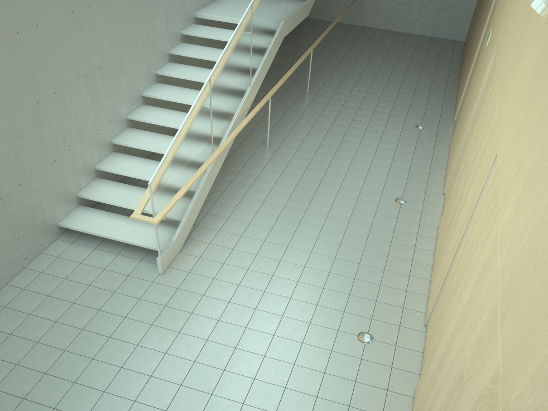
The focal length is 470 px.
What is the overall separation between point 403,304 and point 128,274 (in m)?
3.30

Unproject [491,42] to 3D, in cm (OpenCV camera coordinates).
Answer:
(295, -210, 735)

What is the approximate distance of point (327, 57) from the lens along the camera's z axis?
43.3ft

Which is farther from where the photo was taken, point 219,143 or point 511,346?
point 219,143

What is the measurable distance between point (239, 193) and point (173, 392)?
12.3 feet

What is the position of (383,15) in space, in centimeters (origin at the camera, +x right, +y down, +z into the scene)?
(309, -513, 1558)

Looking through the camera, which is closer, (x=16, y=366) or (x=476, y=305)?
(x=476, y=305)

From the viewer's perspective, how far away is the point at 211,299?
5410 mm

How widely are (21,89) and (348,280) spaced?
4.12 meters

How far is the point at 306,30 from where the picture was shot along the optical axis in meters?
15.1

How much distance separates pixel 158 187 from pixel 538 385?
4.43m

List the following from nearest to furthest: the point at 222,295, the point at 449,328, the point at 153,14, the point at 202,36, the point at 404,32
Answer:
the point at 449,328, the point at 222,295, the point at 153,14, the point at 202,36, the point at 404,32

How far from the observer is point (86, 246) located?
6134 mm

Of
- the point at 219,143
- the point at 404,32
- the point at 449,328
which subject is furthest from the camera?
the point at 404,32

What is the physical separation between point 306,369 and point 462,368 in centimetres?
203

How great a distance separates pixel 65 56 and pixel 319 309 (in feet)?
13.4

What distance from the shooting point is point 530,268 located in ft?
7.33

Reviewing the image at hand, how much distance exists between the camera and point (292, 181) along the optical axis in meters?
7.88

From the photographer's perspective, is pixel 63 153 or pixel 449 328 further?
pixel 63 153

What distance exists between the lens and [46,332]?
4.82 metres

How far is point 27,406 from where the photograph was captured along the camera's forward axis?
4017mm

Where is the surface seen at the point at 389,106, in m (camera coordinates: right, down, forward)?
(2.38, -1.93, 10.78)

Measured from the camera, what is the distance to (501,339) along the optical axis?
89.5 inches
